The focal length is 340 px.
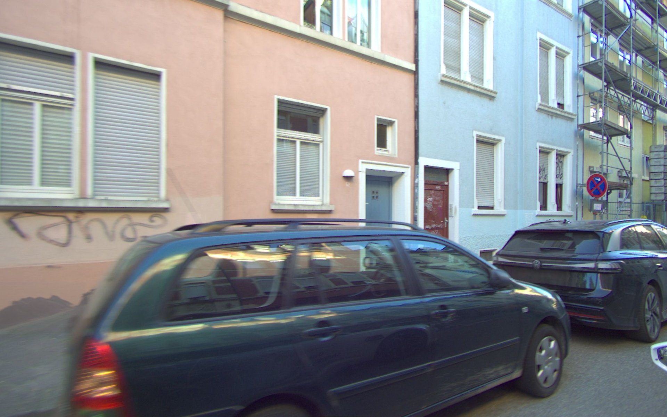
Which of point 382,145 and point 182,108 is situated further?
point 382,145

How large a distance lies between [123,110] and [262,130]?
7.01 feet

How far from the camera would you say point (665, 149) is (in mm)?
14571

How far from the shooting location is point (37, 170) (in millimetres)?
4617

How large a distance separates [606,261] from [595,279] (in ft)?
0.92

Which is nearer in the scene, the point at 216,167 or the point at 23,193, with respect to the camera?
the point at 23,193

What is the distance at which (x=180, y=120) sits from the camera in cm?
534

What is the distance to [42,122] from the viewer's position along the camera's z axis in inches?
183

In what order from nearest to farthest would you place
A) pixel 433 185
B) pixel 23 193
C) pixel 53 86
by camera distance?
pixel 23 193
pixel 53 86
pixel 433 185

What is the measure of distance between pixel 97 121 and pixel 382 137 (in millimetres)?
5771

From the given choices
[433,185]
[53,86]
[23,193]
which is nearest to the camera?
[23,193]

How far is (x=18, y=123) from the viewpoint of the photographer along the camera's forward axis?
14.8ft

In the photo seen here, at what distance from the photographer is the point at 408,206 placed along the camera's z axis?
822cm

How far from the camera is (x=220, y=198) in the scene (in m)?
5.74

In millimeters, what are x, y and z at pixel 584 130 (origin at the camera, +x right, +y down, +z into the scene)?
(9681, -3016, 13301)

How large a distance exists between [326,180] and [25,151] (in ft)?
15.1

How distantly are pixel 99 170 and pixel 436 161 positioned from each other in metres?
7.12

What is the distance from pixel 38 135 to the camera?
4610 mm

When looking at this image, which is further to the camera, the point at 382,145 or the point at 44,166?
the point at 382,145

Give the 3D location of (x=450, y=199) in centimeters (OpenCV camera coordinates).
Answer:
(305, -29, 908)

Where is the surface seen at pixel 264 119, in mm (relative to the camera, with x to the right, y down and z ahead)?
(-1305, -1599, 6238)

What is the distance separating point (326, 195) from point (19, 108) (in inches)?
188

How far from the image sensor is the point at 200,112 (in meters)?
5.51
